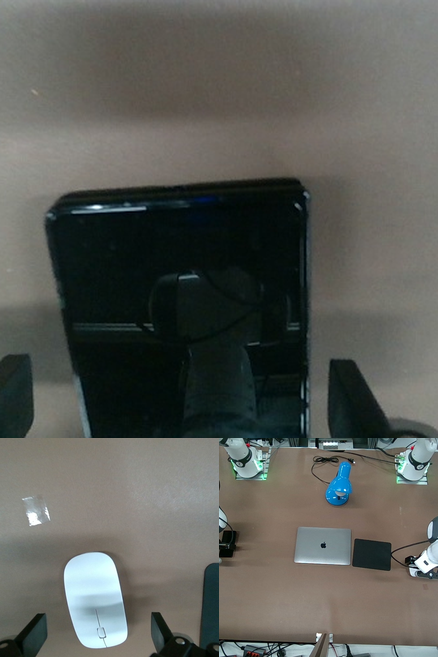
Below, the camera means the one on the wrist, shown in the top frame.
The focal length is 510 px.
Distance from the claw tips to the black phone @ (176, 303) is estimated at 3.3 cm.
